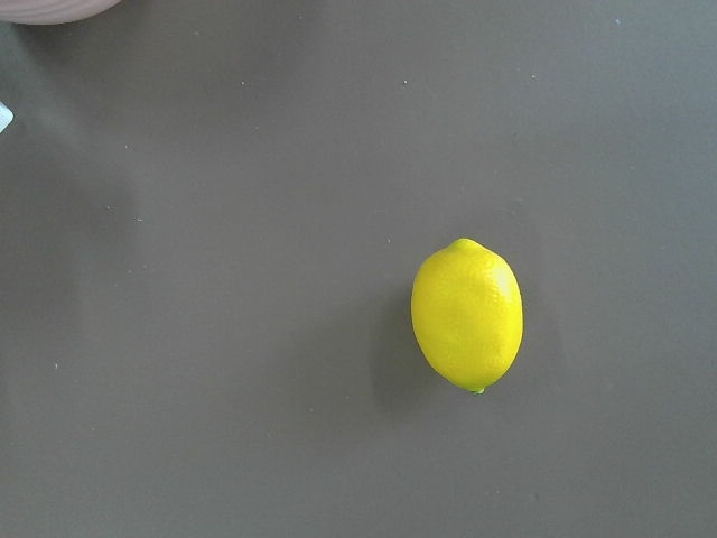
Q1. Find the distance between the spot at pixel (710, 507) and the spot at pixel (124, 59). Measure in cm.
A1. 49.6

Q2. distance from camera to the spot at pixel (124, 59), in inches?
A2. 14.3

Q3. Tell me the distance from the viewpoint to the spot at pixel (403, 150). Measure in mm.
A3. 358

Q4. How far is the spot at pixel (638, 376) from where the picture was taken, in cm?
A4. 34.5

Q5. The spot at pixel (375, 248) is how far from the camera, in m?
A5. 0.353

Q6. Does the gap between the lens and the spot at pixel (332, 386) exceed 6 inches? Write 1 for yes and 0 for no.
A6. 1

